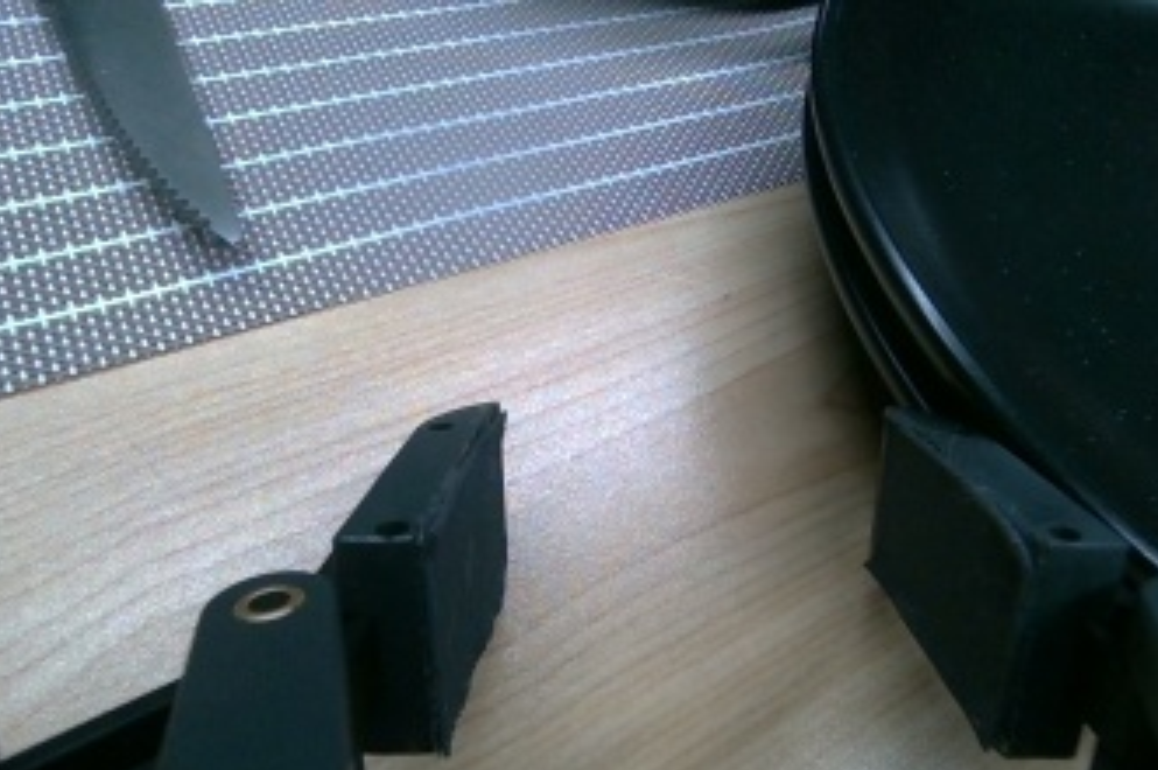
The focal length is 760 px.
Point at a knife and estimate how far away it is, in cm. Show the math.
Position in the image: (131, 78)
Endpoints: (118, 134), (193, 96)
Apparent size = sqrt((193 - 118)**2 + (134 - 96)**2) = 84 px
Physical size ~ 1.5 cm
Depth = focal length * physical size / apparent size = 760 * 1.5 / 84 = 13.6 cm
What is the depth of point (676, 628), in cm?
10.8
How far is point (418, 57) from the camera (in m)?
0.163
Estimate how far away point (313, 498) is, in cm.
10.8
